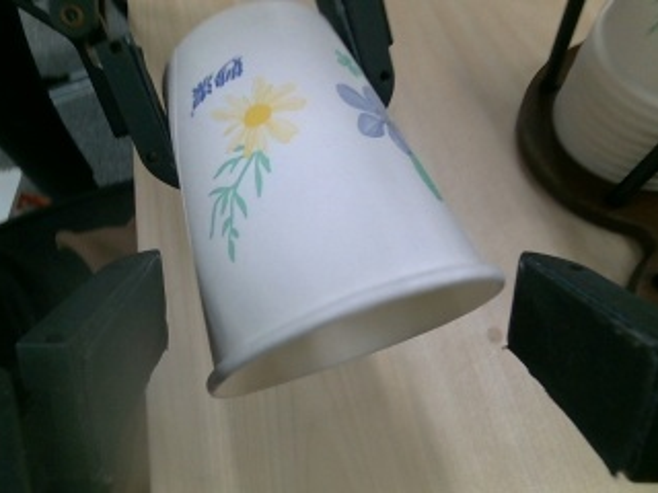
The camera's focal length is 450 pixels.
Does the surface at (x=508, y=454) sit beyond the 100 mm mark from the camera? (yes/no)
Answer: Yes.
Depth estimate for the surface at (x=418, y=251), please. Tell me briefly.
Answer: Roughly 75 mm.
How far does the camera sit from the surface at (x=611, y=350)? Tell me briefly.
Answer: About 72 mm.
